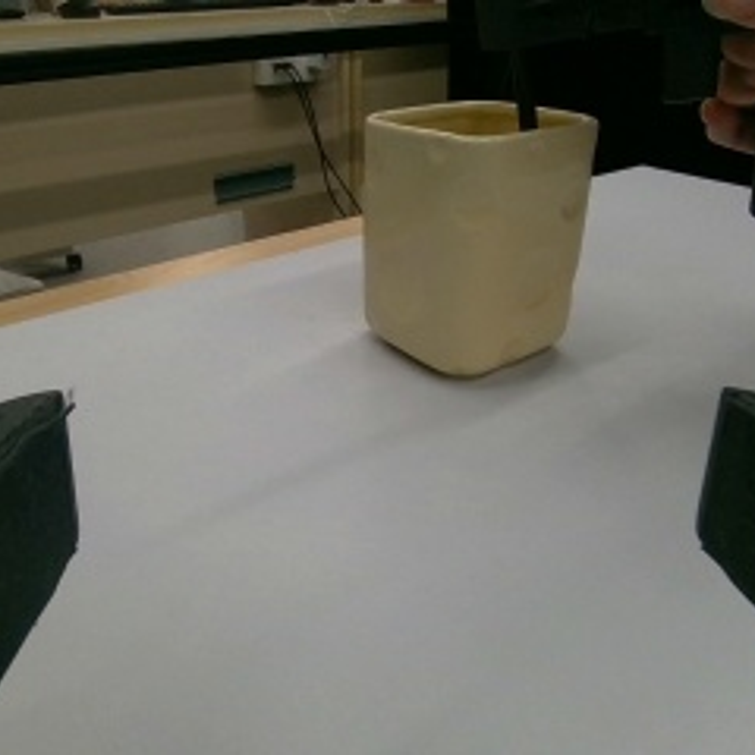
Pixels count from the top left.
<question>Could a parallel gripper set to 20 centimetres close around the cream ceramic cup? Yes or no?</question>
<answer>Yes</answer>
